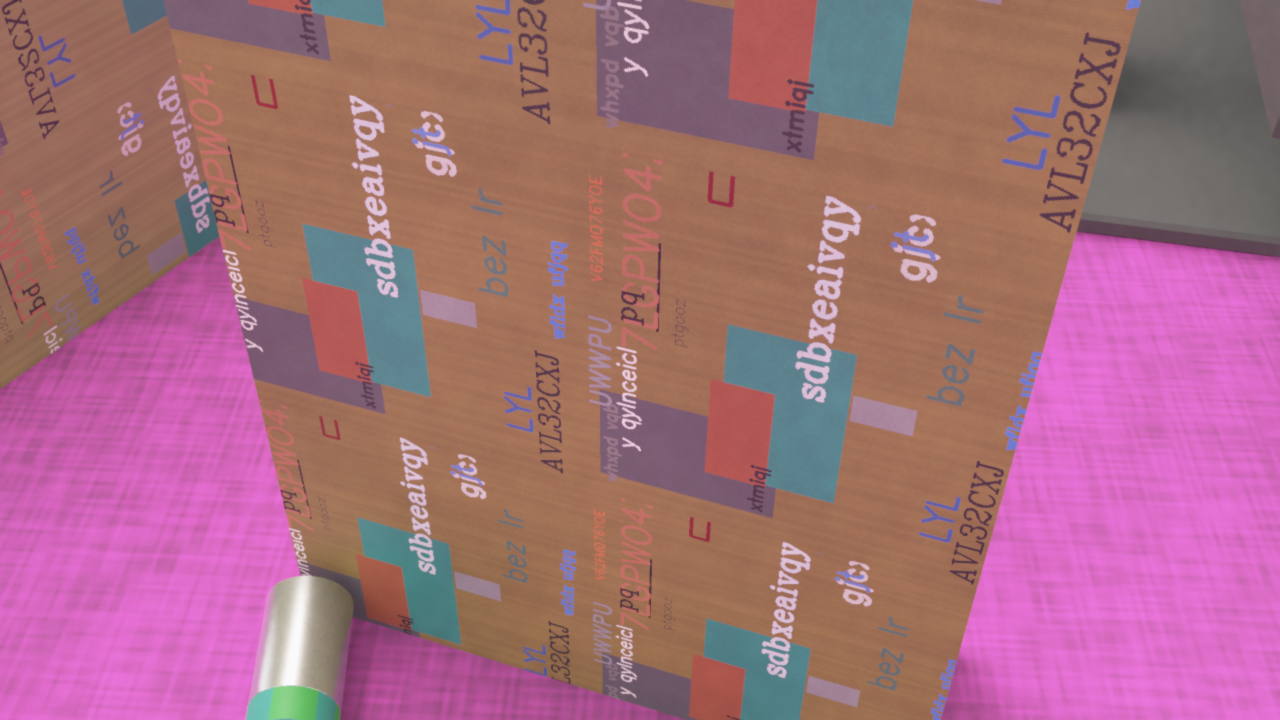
Question: If I'm looking through this camera, how far away is pixel (85,449)?
Answer: Pixel (85,449) is at a depth of 49.1cm.

Question: I want to know how far pixel (1144,207) is from the camera.
Answer: From the viewpoint of this photo, pixel (1144,207) is 58.8cm away.

Question: Quick one: depth of pixel (566,337)?
Answer: The range from the camera to pixel (566,337) is 32.6cm.

Question: how far apart pixel (634,389) and pixel (590,441)
Answer: In the real scene, pixel (634,389) and pixel (590,441) are separated by 2.4cm, point to point.

Question: Compute the depth of pixel (590,441) in camera coordinates.
Answer: The camera sees pixel (590,441) at a depth of 34.7cm.

Question: Pixel (1114,203) is how far from the camera?
Answer: In this image, the depth of pixel (1114,203) is roughly 59.0cm.

Question: what is distance of pixel (634,389) to the camera
Answer: Pixel (634,389) is at a depth of 33.0cm.

Question: Camera distance of pixel (796,451)?
Answer: The distance from the camera to pixel (796,451) is 32.5cm.

